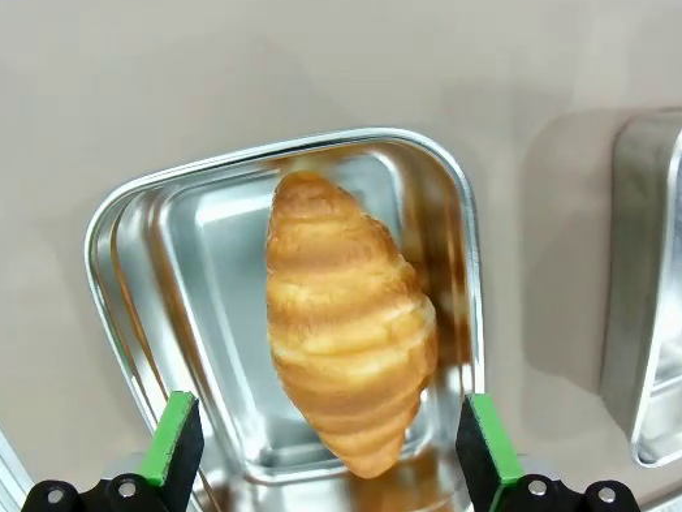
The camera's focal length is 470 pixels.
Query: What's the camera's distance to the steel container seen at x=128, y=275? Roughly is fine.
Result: 0.16 m
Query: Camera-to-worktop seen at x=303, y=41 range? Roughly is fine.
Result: 0.17 m
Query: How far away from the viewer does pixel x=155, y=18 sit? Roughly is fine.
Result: 0.16 m
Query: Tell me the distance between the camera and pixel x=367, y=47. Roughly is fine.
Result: 0.18 m
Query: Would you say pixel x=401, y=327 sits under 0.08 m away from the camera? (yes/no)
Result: no
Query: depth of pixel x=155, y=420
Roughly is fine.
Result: 0.16 m
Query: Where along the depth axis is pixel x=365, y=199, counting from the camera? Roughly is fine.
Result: 0.19 m
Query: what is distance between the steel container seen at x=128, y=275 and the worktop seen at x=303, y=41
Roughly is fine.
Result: 0.11 m
